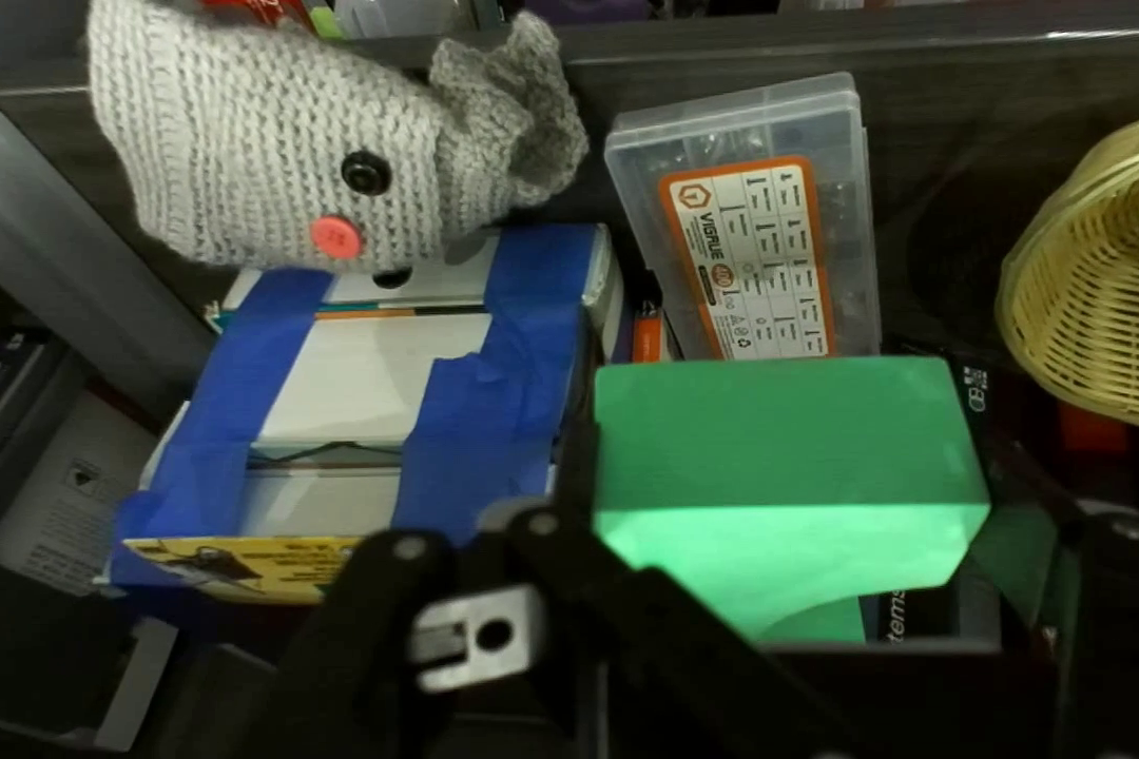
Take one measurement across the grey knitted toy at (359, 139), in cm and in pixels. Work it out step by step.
Real span ≈ 19.6 cm
Endpoints: (103, 130), (586, 147)
Span in pixels = √((586 − 103)² + (147 − 130)²) = 483 px
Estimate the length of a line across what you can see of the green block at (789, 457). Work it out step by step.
Real span ≈ 5.2 cm
Endpoints: (788, 360), (793, 613)
Span in pixels = √((793 − 788)² + (613 − 360)²) = 253 px
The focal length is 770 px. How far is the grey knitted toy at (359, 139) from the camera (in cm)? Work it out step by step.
Distance = focal length × real span ÷ span in pixels = 770 × 19.6 ÷ 483 = 31.2 cm
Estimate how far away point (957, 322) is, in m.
0.40
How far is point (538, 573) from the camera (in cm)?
10.7
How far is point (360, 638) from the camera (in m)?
0.09
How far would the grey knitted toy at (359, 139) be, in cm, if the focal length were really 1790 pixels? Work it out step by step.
Distance = focal length × real span ÷ span in pixels = 1790 × 19.6 ÷ 483 = 72.6 cm
